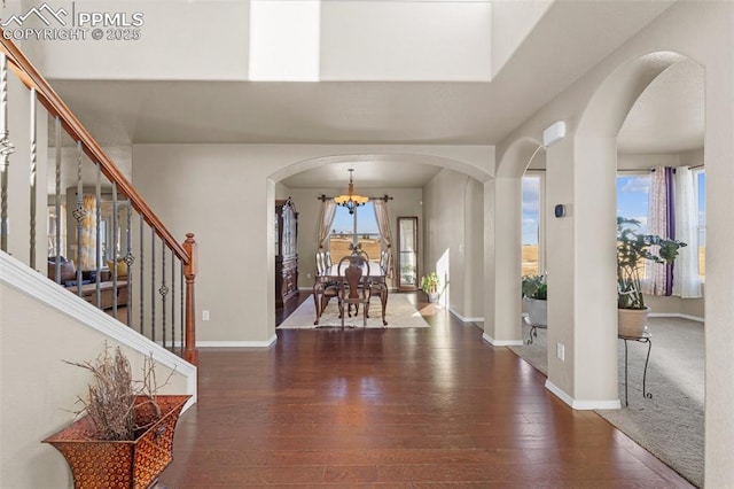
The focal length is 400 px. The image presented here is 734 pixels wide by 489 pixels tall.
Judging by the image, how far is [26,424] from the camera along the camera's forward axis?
5.11 ft

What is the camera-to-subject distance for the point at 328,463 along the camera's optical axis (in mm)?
2186

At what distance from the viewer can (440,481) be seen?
2.01m

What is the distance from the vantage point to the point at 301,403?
299 cm

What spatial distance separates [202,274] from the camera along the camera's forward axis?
4738 millimetres

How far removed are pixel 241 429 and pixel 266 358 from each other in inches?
64.8

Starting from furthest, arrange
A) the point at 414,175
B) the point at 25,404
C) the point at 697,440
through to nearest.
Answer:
1. the point at 414,175
2. the point at 697,440
3. the point at 25,404

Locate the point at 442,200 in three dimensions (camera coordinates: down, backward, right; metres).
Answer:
(-0.85, -7.67, 1.44)

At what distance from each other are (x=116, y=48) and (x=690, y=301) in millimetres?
7747

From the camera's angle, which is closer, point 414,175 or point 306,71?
point 306,71

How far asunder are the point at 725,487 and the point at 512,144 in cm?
324

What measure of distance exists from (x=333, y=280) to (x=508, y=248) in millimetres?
2660

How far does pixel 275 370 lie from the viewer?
3805mm

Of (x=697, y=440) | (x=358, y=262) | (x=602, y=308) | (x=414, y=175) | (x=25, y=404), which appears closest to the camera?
(x=25, y=404)

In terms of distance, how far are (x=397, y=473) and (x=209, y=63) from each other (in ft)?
9.67

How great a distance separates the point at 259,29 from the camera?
2.94 metres

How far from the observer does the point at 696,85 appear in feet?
11.3

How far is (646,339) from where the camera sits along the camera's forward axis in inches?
111

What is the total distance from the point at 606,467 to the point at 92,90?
428cm

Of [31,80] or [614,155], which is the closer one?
[31,80]

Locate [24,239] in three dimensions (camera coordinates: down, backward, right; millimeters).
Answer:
(-28, -2209, -1888)

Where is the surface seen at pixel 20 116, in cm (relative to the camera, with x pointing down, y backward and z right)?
(-68, -212, -184)

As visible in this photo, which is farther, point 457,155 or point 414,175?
point 414,175
